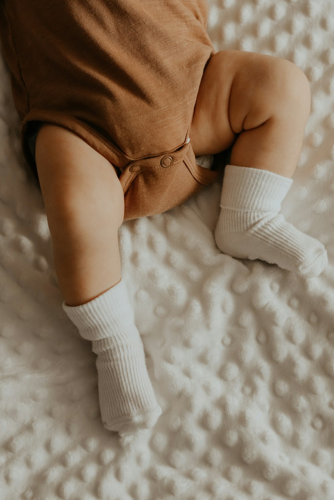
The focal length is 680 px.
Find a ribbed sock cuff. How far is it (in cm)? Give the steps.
Position in the image: (253, 189)
Endpoints: (222, 187), (287, 191)
Size in pixels = √((287 - 222)² + (191 - 187)²) = 65 px
Actual size ≈ 5.6 cm
Depth = focal length × actual size / size in pixels = 680 × 5.6 / 65 = 58.6 cm
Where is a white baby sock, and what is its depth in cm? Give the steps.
Position in the image: (118, 360)
Endpoints: (100, 295), (136, 429)
Size in pixels = √((136 - 100)² + (429 - 295)²) = 139 px
Actual size ≈ 11.5 cm
Depth = focal length × actual size / size in pixels = 680 × 11.5 / 139 = 56.3 cm
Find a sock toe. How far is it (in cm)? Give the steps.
Position in the image: (134, 422)
Endpoints: (106, 428), (161, 413)
Size in pixels = √((161 - 106)² + (428 - 413)²) = 57 px
Actual size ≈ 4.8 cm
Depth = focal length × actual size / size in pixels = 680 × 4.8 / 57 = 57.3 cm
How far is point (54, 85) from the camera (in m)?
0.566
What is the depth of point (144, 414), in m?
0.563
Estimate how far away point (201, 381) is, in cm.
58.9
